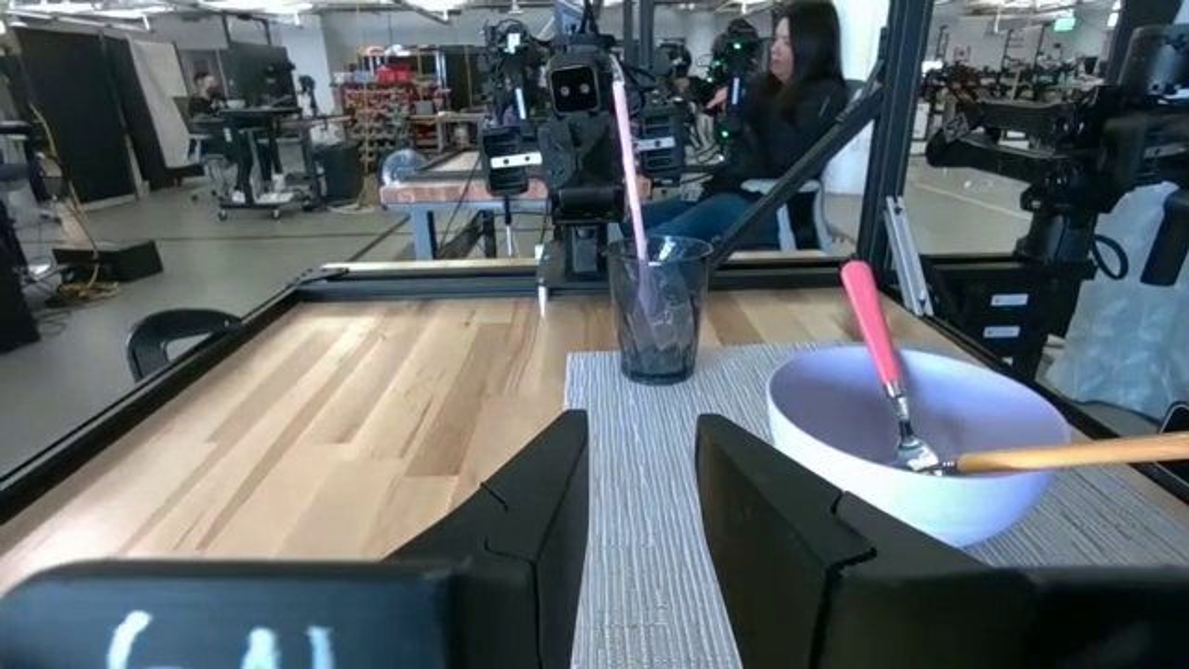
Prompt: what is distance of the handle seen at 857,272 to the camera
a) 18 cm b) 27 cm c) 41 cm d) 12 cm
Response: c) 41 cm

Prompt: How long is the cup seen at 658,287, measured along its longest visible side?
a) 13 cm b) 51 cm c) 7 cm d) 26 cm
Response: a) 13 cm

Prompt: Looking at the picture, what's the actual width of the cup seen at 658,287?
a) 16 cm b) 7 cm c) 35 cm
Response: b) 7 cm

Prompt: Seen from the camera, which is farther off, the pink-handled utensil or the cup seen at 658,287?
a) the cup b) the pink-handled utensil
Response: a) the cup

